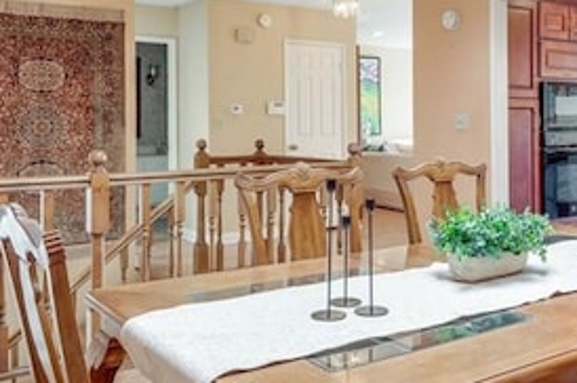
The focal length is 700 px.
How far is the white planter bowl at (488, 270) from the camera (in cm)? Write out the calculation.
Edges: (447, 268), (527, 264)
Real size ≈ 21.9 cm
Size in the image = √((527 − 447)² + (268 − 264)²) = 80 px
Distance = focal length × real size ÷ size in the image = 700 × 21.9 ÷ 80 = 191.6 cm
